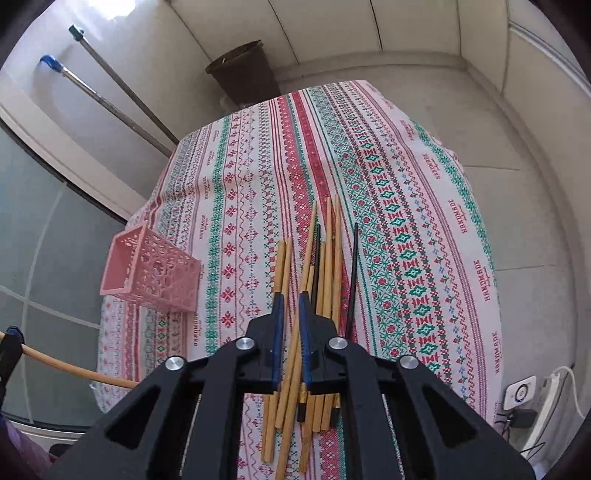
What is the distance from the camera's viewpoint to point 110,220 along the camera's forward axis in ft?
1.338

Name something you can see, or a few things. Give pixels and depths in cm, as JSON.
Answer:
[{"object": "table", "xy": [424, 207], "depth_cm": 20.5}]

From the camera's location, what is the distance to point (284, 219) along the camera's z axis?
25.9cm

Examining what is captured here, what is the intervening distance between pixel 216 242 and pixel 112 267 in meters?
0.141

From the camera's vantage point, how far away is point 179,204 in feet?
1.150

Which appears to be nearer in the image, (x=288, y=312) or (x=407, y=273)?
(x=407, y=273)

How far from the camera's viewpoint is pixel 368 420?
0.041 m

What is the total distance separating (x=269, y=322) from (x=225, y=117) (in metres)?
0.463

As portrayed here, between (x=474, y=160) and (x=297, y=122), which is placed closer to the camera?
(x=297, y=122)

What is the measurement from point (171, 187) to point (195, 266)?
0.201 m

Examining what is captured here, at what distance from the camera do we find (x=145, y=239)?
7.56 inches

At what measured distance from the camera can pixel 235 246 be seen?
27.0 centimetres

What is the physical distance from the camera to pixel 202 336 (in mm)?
235

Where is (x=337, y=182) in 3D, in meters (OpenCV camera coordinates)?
(0.052, -0.070, 0.252)

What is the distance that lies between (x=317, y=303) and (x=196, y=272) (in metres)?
0.158

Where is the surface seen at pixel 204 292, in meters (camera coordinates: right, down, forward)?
(-0.106, 0.059, 0.259)

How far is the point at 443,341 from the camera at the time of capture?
15.0cm

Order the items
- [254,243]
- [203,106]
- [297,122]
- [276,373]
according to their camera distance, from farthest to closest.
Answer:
[203,106], [297,122], [254,243], [276,373]
